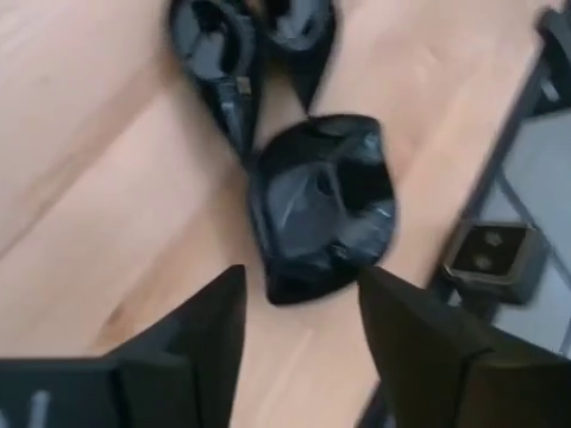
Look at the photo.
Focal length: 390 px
farther from lens, the surface at (x=412, y=54) or the surface at (x=182, y=63) - The surface at (x=412, y=54).
the surface at (x=336, y=376) observed depth - 22 centimetres.
measured distance the surface at (x=412, y=54) to the surface at (x=182, y=63) - 17 centimetres.
the surface at (x=350, y=192) camera distance - 20 centimetres.
spatial distance the surface at (x=431, y=52) to the surface at (x=336, y=376) - 22 centimetres.
the surface at (x=45, y=35) observed depth - 15 centimetres.
the surface at (x=45, y=35) distance from the surface at (x=350, y=192) - 15 centimetres.
the surface at (x=393, y=67) z distance from camera - 25 centimetres.
